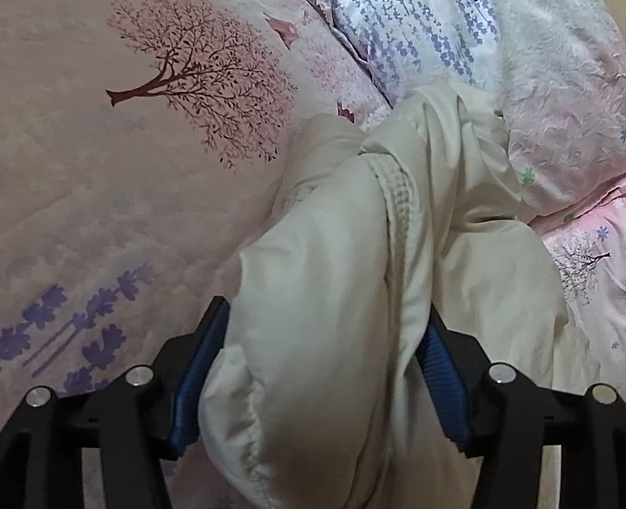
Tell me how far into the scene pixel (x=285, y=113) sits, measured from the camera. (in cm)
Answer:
I'd say 23.5 centimetres.
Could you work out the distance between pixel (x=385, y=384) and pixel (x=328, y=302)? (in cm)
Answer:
3.6 centimetres or so.
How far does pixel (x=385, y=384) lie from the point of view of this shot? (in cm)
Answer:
Depth: 11.0 centimetres.
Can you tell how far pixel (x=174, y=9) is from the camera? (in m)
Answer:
About 0.173 metres.
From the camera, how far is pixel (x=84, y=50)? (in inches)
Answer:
Depth: 4.7 inches.
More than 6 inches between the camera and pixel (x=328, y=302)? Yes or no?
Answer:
no
